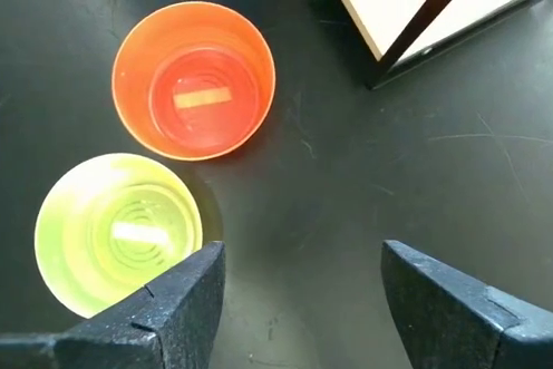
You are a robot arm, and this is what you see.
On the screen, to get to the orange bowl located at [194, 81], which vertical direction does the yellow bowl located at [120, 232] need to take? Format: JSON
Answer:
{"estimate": "up"}
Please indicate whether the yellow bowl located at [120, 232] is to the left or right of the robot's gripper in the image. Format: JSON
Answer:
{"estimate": "left"}
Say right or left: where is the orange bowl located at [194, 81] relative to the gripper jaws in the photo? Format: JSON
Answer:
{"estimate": "left"}
